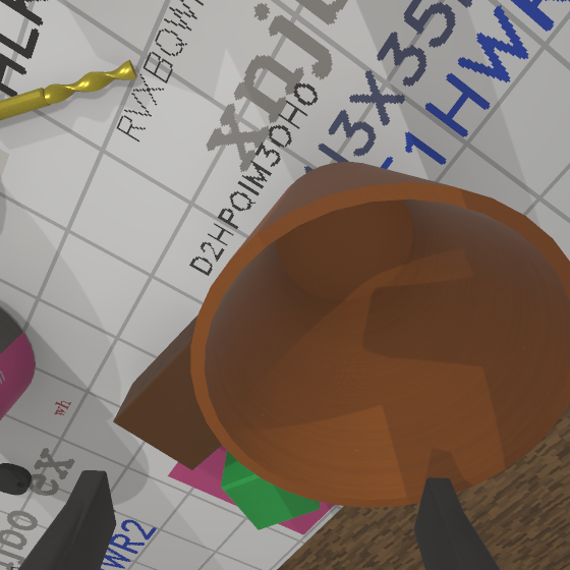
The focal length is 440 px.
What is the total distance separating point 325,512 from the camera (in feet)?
0.808

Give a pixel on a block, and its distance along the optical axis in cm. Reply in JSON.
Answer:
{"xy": [169, 406], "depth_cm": 17.9}

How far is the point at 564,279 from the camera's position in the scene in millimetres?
84

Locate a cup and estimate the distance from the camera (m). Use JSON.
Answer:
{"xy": [384, 338], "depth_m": 0.158}

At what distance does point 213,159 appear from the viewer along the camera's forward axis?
0.529 feet

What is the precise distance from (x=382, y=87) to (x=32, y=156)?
0.129 m

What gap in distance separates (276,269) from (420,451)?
81 mm

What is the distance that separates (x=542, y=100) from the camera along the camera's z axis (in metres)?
0.151

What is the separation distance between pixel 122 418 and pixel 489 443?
0.460 feet

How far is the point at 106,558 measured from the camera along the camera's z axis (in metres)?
0.269

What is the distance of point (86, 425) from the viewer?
221mm

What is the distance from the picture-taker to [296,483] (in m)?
0.110

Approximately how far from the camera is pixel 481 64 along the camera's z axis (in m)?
0.146

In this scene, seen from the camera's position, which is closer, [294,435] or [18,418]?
[294,435]

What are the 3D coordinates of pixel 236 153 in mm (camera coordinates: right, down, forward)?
(-18, -48, 160)

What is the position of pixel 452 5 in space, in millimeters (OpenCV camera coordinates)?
(53, -89, 139)

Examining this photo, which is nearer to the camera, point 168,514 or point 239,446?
point 239,446

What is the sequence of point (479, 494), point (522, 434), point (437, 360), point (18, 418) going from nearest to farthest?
1. point (522, 434)
2. point (437, 360)
3. point (18, 418)
4. point (479, 494)

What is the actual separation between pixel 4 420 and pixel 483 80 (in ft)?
0.855
